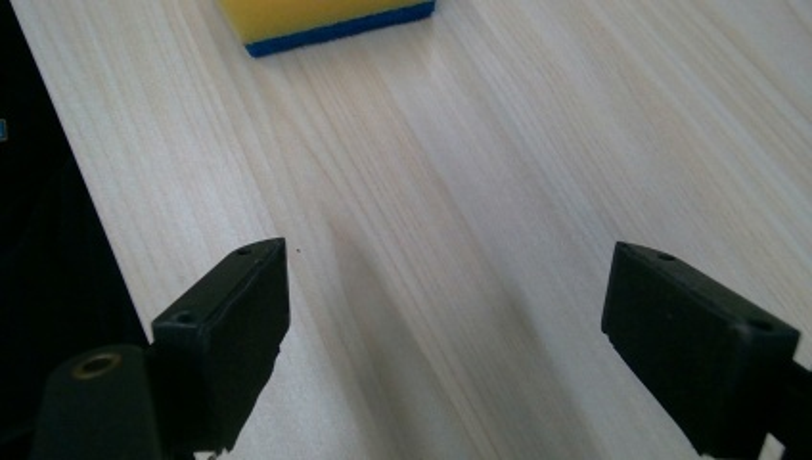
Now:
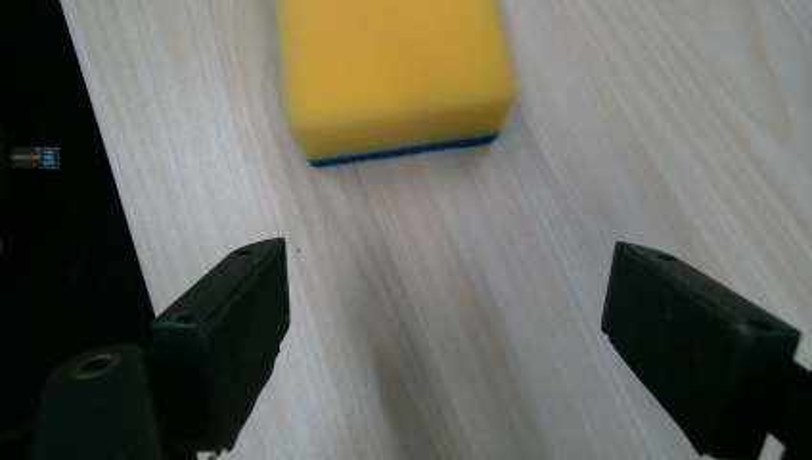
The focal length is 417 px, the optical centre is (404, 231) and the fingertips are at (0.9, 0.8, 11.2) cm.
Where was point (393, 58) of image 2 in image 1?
out of view
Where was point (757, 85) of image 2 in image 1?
out of view
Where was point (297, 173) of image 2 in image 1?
[237, 66]
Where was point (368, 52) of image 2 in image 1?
out of view
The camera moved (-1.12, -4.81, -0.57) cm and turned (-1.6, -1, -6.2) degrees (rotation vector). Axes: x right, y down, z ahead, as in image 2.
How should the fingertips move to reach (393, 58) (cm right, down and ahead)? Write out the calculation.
In image 1: out of view, so can't triangulate
Estimated depth ≈ 12.4 cm
Right of the camera = (x - centre x) × depth / focal length = (393 - 404) × 12.4 / 417 = -0.3 cm
Down from the camera = (y - centre y) × depth / focal length = (58 - 231) × 12.4 / 417 = -5.1 cm
Offset = (right, down, depth) - fingertips = (-0.3, -5.1, 12.4) - (0.9, 0.8, 11.2) = (-1.2, -5.9, 1.2) cm
Between the fingers? no
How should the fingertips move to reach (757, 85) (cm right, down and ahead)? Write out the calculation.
In image 1: out of view, so can't triangulate
Estimated depth ≈ 15.9 cm
Right of the camera = (x - centre x) × depth / focal length = (757 - 404) × 15.9 / 417 = 13.5 cm
Down from the camera = (y - centre y) × depth / focal length = (85 - 231) × 15.9 / 417 = -5.6 cm
Offset = (right, down, depth) - fingertips = (13.5, -5.6, 15.9) - (0.9, 0.8, 11.2) = (12.6, -6.4, 4.7) cm
Between the fingers? no
